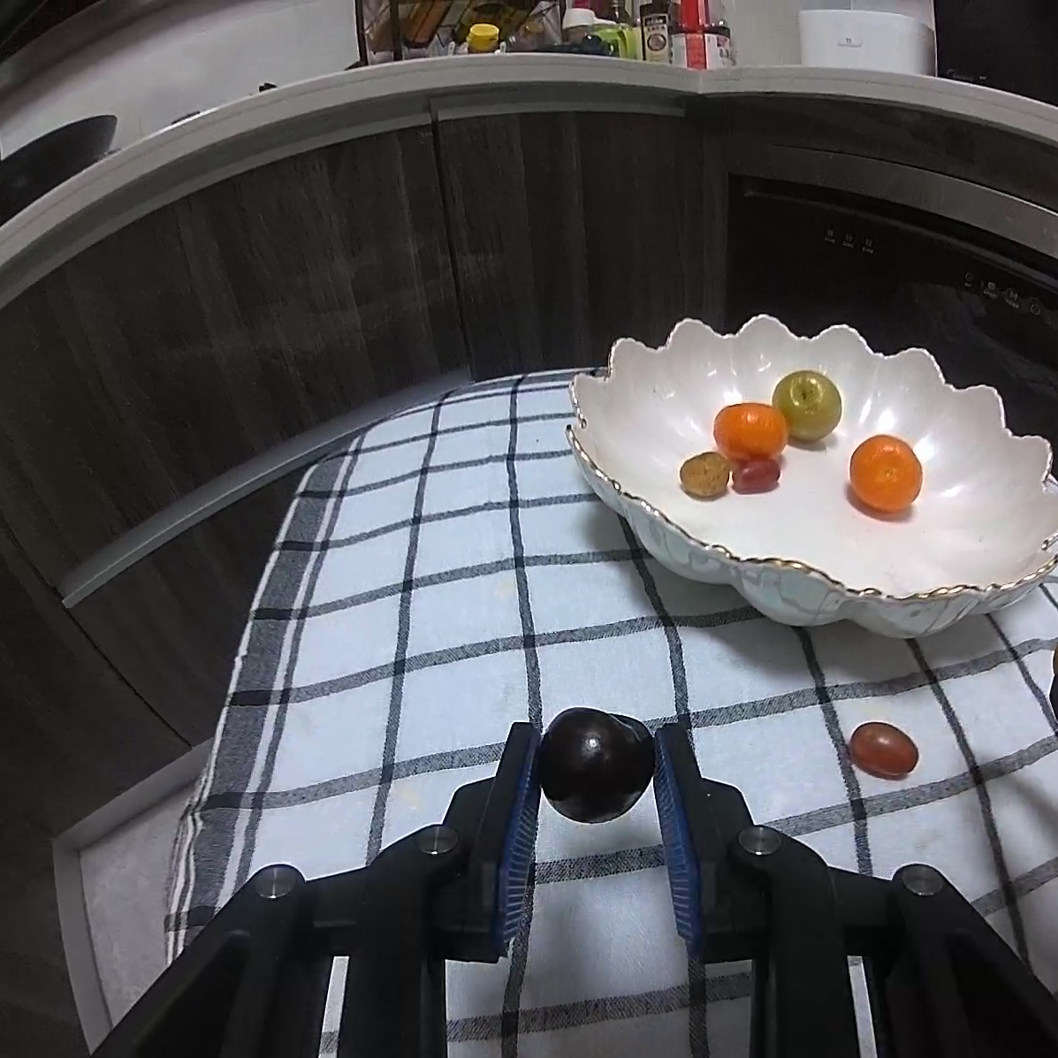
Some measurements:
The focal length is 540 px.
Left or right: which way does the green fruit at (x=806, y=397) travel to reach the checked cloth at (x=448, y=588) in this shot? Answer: left
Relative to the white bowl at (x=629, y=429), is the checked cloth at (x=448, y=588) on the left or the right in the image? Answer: left
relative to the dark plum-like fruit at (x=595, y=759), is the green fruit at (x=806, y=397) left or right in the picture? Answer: right
